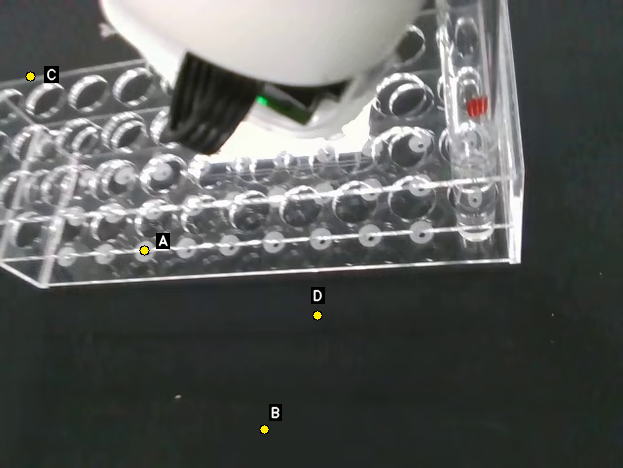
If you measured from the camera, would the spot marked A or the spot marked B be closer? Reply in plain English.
the spot marked B

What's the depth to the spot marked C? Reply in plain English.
The spot marked C sits about 40.2 centimeters away.

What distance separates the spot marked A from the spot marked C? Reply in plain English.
18.1 centimeters or so.

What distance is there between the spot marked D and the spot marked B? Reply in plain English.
Roughly 5.4 centimeters in a straight line.

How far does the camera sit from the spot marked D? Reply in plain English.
The camera is 26.8 centimeters from the spot marked D.

